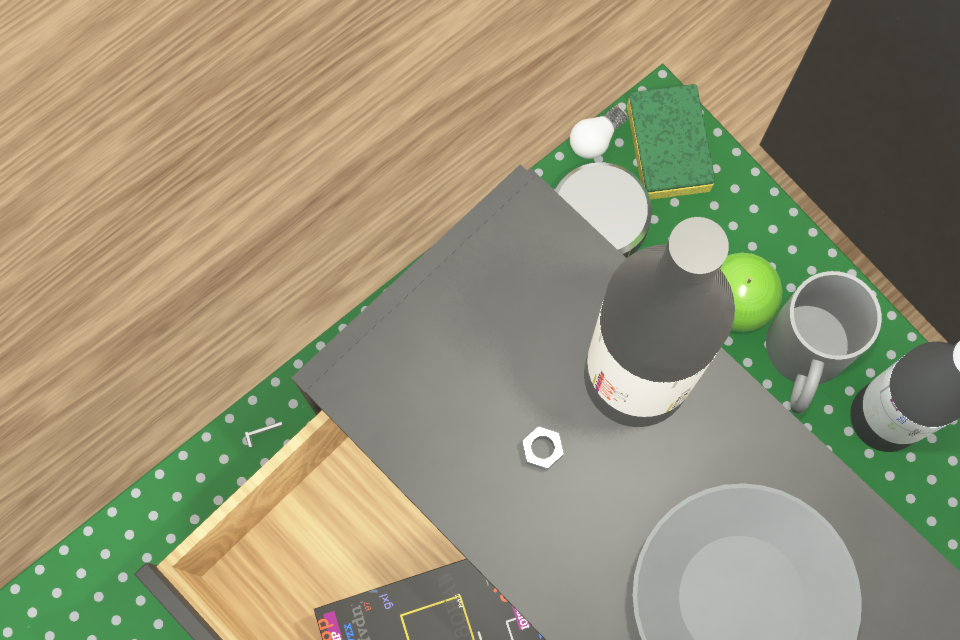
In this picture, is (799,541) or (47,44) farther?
(47,44)

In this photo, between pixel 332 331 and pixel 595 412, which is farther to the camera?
pixel 332 331

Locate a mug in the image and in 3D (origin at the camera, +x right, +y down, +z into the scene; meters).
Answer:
(827, 326), at (0.292, 0.005, 1.139)

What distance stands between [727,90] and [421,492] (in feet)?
3.841

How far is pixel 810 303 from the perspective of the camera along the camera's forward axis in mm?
1136

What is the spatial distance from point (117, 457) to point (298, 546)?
0.818 m

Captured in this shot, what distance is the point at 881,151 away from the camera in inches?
65.13

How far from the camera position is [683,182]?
45.27 inches

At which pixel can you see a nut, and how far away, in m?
[549,437], 0.945 m

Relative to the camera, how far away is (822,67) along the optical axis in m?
1.636

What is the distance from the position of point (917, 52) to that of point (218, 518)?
91.1 centimetres

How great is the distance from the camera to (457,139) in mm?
1938

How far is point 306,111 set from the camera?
6.402ft

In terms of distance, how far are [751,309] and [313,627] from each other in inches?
16.98

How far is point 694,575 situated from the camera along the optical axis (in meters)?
0.930

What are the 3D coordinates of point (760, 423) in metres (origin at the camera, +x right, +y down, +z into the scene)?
(0.199, 0.073, 0.960)

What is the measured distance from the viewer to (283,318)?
187.3 cm

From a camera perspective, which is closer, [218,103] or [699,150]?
[699,150]

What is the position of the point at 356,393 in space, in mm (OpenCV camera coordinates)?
(-88, 53, 968)
